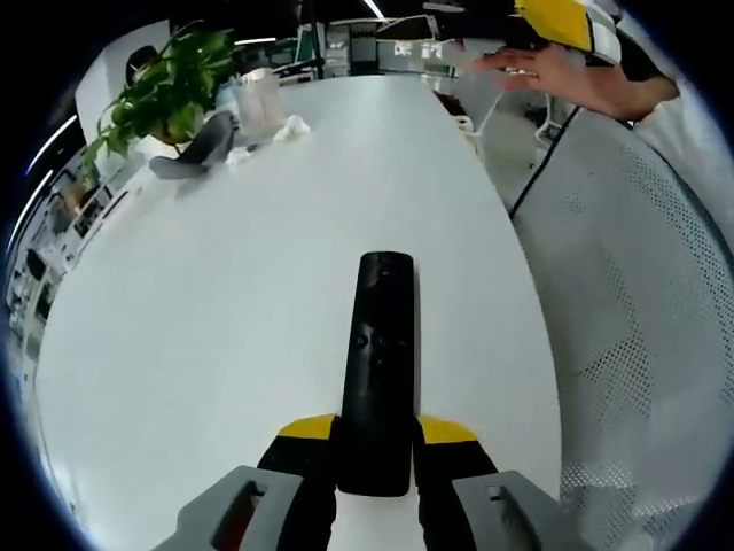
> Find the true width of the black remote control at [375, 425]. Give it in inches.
About 1.3 inches
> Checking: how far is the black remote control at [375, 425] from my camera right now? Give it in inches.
About 4.0 inches
